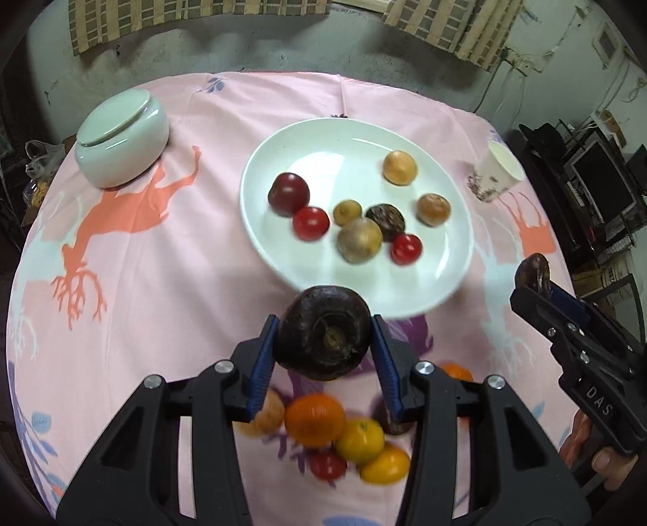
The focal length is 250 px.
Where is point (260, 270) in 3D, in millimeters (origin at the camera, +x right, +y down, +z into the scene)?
(-57, 12, 217)

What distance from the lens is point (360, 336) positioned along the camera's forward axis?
108 millimetres

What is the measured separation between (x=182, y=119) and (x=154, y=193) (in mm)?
136

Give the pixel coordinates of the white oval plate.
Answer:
(364,134)

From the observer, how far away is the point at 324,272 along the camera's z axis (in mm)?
221

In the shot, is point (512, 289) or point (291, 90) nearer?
point (512, 289)

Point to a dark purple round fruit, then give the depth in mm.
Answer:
(324, 330), 105 mm

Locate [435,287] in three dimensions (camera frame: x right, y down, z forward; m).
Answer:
(0.108, 0.029, 0.222)

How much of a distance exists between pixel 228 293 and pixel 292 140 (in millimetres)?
186

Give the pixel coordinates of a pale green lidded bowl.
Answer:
(121, 138)

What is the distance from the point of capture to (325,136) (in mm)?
286

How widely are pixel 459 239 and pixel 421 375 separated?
226mm

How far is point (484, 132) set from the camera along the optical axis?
418mm

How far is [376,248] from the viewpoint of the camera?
0.217 m

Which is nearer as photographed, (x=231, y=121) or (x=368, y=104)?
(x=231, y=121)

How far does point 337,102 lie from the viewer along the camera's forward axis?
13.51 inches

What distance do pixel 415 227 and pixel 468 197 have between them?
0.133 m

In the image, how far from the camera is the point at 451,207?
274 millimetres

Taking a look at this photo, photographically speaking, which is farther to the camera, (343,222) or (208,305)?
(343,222)

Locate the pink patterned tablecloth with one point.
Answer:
(162,283)

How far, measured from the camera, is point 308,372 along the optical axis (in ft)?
0.337
